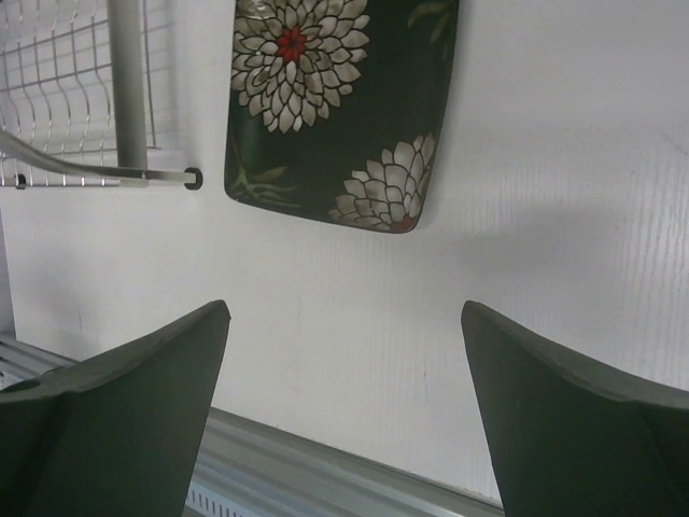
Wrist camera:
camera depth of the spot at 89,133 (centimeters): 50.8
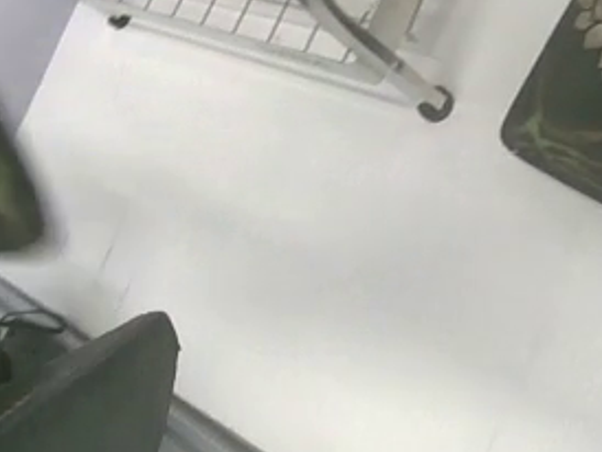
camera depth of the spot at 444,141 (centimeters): 53.8
